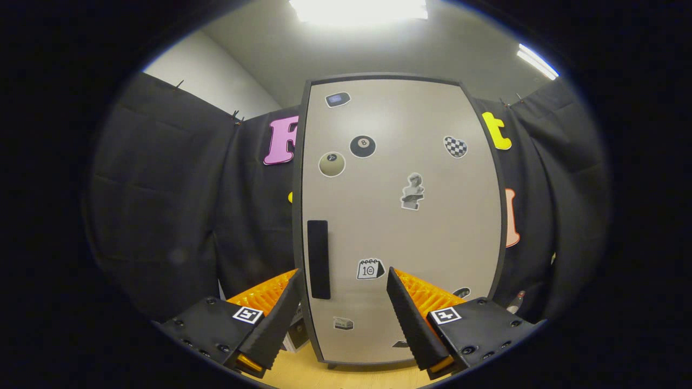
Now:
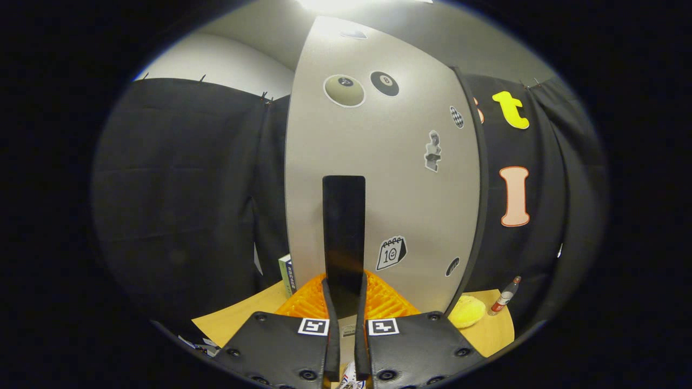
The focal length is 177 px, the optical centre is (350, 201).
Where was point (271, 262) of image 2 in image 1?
hidden
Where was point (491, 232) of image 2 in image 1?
hidden
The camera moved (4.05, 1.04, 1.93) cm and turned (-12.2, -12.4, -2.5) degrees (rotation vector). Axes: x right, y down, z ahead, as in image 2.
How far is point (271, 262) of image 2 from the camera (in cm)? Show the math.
Match in image 1: hidden, so can't triangulate
Depth by eye ≈ 102.1 cm
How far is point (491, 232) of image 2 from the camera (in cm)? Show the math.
Match in image 1: hidden, so can't triangulate
Depth by eye ≈ 61.7 cm
